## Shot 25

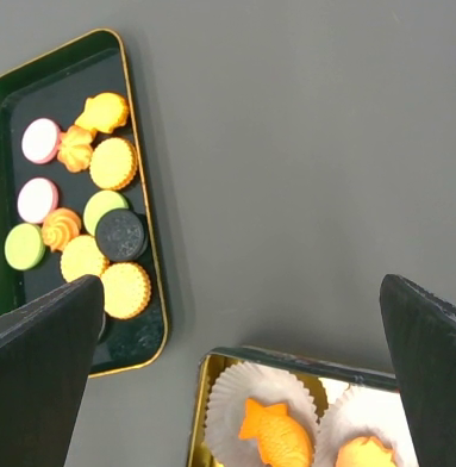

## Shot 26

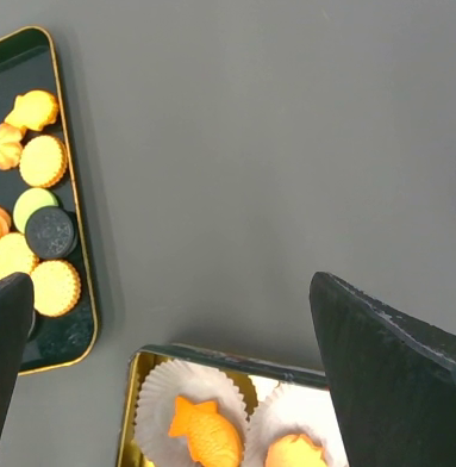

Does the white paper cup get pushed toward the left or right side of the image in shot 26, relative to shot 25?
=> left
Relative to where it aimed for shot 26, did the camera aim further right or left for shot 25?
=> left
